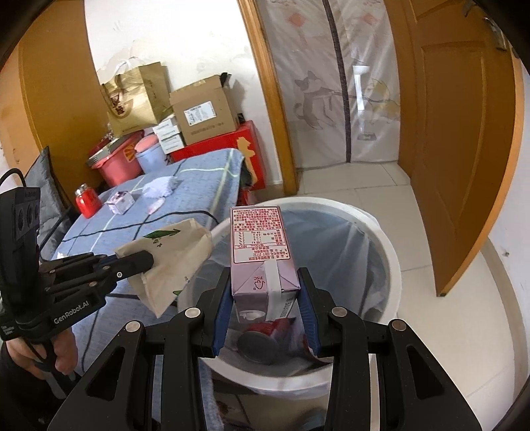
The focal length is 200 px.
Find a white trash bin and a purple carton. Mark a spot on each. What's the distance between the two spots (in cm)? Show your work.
White trash bin: pixel (337, 240), depth ≈ 26.8 cm
Purple carton: pixel (265, 286), depth ≈ 10.3 cm
Difference in the image plane ≈ 10.2 cm
Depth difference = 26.8 − 10.3 = 16.5 cm
Distance = √(difference in the image plane² + depth difference²) = √(10.2² + 16.5²) = 19.4 cm
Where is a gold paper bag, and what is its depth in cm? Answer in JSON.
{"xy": [136, 94], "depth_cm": 62.8}
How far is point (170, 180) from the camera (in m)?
0.38
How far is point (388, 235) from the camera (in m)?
0.81
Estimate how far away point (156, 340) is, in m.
0.06
